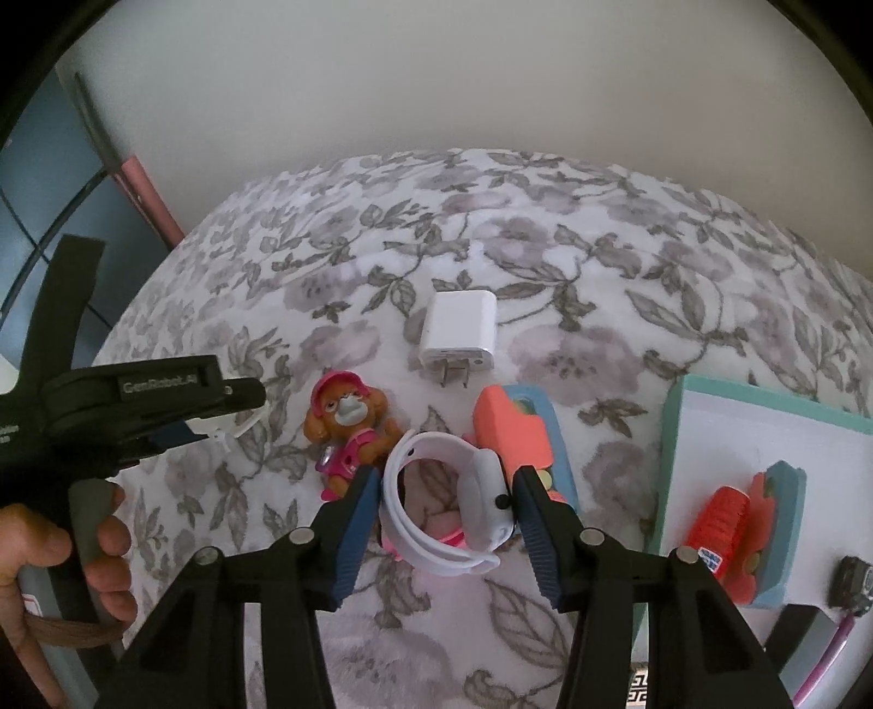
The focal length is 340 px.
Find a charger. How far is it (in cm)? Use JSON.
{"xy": [459, 336], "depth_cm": 17.8}
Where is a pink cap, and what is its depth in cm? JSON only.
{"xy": [334, 375], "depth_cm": 17.0}
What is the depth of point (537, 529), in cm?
8.5
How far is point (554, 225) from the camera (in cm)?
24.6
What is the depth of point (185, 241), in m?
0.508
